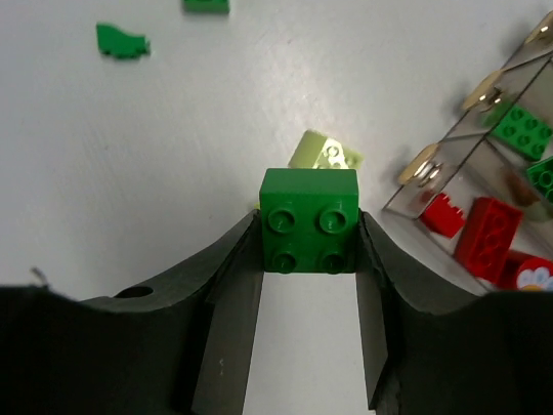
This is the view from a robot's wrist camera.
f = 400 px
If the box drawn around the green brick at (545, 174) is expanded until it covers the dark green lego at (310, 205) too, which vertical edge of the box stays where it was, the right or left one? right
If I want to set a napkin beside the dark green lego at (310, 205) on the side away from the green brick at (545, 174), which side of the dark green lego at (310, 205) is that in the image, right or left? left
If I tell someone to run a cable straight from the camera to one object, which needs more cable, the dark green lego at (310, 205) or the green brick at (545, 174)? the green brick
